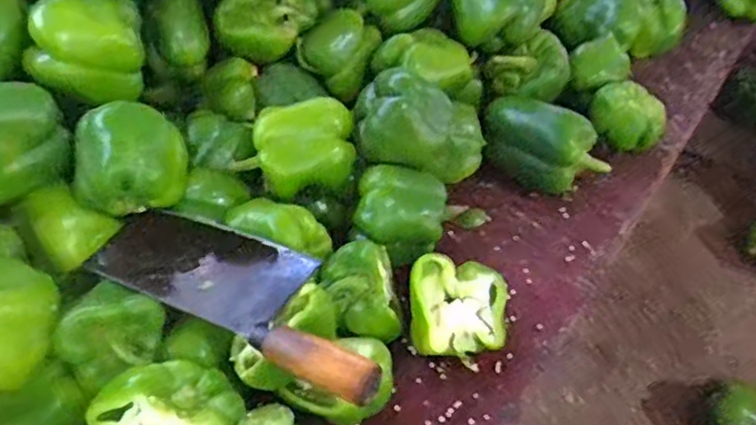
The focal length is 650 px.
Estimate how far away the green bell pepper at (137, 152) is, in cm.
55.5
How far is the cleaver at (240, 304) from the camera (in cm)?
50.8
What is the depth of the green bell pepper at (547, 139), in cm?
69.4
